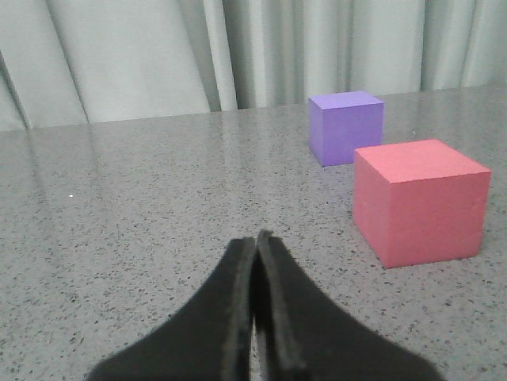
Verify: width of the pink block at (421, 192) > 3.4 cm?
yes
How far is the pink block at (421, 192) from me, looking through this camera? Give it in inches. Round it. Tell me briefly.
From the lens, the pink block at (421, 192) is about 9 in away.
